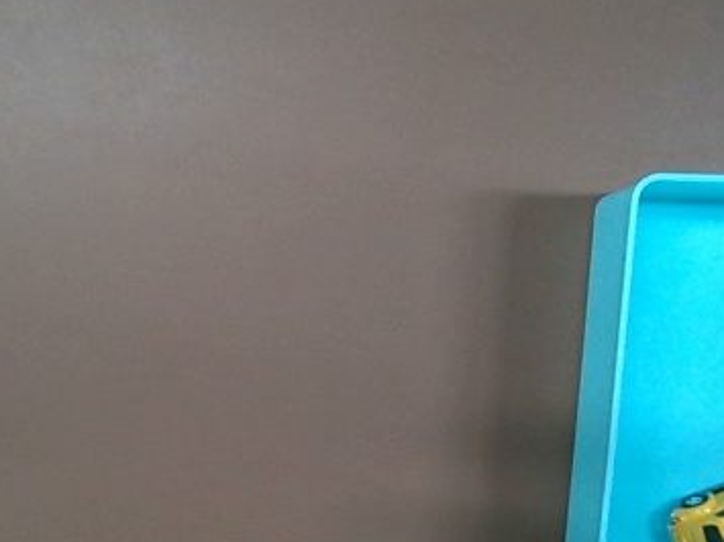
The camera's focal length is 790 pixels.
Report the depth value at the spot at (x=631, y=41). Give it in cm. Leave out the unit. 54.4
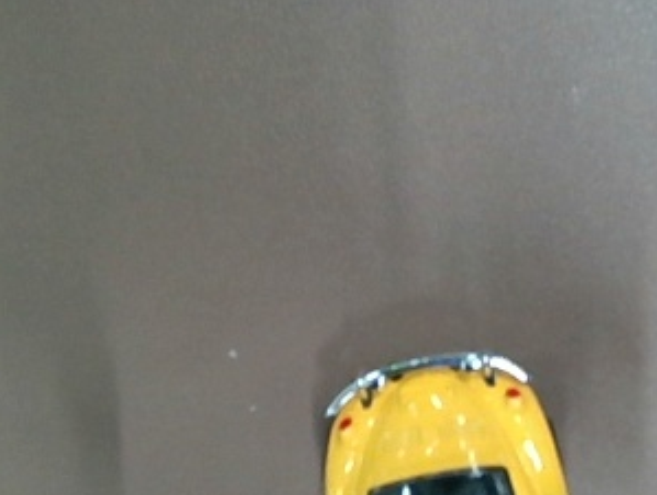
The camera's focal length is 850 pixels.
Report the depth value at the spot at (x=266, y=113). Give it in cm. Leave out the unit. 17.9
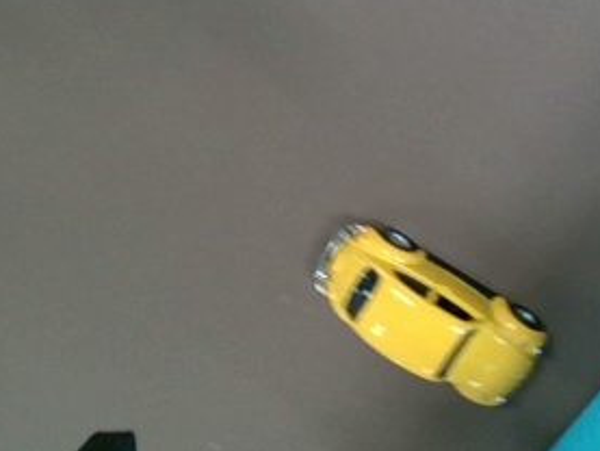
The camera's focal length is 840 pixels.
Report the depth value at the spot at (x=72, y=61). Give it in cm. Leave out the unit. 41.9
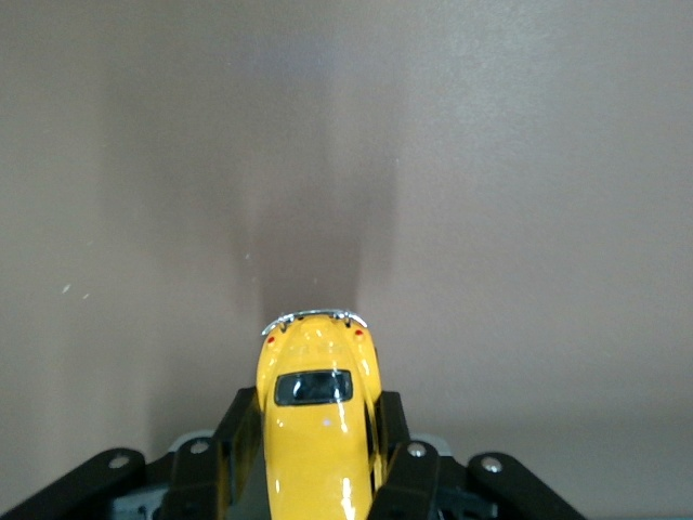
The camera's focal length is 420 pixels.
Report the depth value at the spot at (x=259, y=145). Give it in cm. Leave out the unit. 20.6
